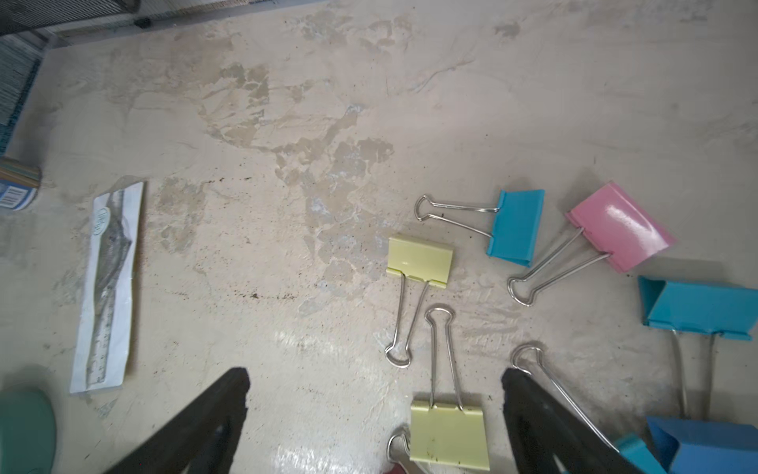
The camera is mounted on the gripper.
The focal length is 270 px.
gripper pushed 0.1 m where it points... still short of the yellow clip @ (x=449, y=437)?
No
what's the side-to-side gap from the fingers to the yellow clip @ (x=449, y=437)
Use metres. A rough figure will do.
Right 0.05 m
Homework: in the wrist camera image, how far above or below the gripper axis is the yellow clip @ (x=449, y=437)? Use metres. A rough figure will do.
Down 0.11 m
